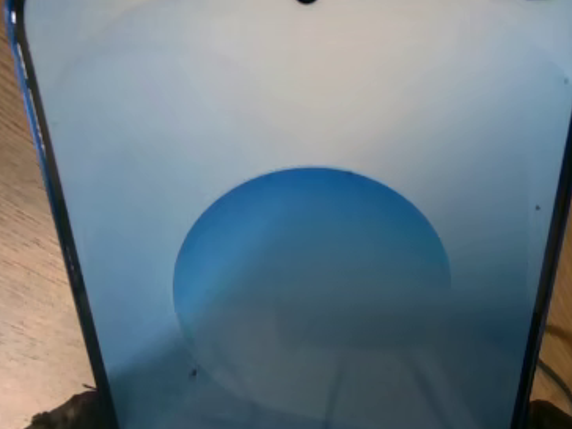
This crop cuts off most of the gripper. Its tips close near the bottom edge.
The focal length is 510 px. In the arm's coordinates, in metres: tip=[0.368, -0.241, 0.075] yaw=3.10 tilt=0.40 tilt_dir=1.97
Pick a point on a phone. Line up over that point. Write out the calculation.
Phone: pixel (310, 118)
Spot straight below the gripper: (321, 425)
Gap right in the image ≈ 0.002 m
Gap up in the image ≈ 0.053 m
Image right, in the arm's axes = (cos(yaw), sin(yaw)) = (cos(3.10), sin(3.10)) = (-0.999, 0.042)
Image up, in the arm's axes = (-sin(yaw), cos(yaw)) = (-0.042, -0.999)
Move = gap right × image right + gap up × image up = 0.002 × (-0.999, 0.042) + 0.053 × (-0.042, -0.999) = (-0.004, -0.053) m
Target = tip + move = (0.368, -0.241) + (-0.004, -0.053) = (0.364, -0.294) m
Length of the move = √((-0.004)² + (-0.053)²) = 0.053 m
Lined up to begin with (within 0.02 m)? 0.053 ≥ 0.02, so no
